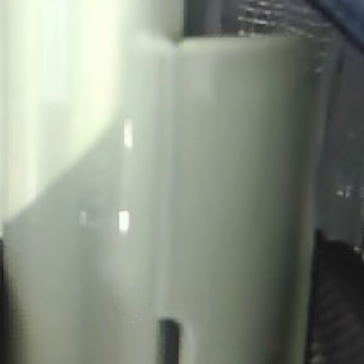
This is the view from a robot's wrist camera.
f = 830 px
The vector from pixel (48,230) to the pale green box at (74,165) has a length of 0.9 centimetres.
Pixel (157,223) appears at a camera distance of 9.4 centimetres.
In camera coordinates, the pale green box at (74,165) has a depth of 9.6 centimetres.
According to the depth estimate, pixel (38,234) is 10.0 centimetres from the camera.
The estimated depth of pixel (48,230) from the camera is 9.9 centimetres.
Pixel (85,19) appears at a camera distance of 9.1 centimetres.
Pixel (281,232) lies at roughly 9.9 centimetres from the camera.
